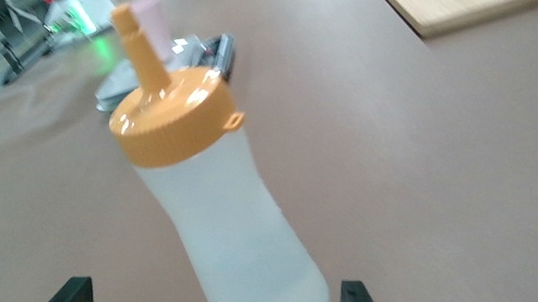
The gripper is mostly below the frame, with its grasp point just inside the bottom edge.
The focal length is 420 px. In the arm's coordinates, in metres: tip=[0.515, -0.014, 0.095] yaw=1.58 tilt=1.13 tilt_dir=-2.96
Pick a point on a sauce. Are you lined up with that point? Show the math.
Sauce: pixel (218, 227)
Going straight down, the gripper lands: below the picture
Error right in the picture ≈ -0.003 m
Error up in the picture ≈ 0.034 m
Picture right, in the arm's axes = (cos(yaw), sin(yaw)) = (cos(1.58), sin(1.58)) = (-0.009, 1.000)
Picture up, in the arm's axes = (-sin(yaw), cos(yaw)) = (-1.000, -0.009)
Move = error right * picture right + error up * picture up = -0.003 * (-0.009, 1.000) + 0.034 * (-1.000, -0.009) = (-0.034, -0.003) m
New position = tip + move = (0.515, -0.014) + (-0.034, -0.003) = (0.481, -0.017) m
Distance to move = sqrt((-0.034)^2 + (-0.003)^2) = 0.034 m
Lined up (within 0.02 m)? 0.034 >= 0.02, so no
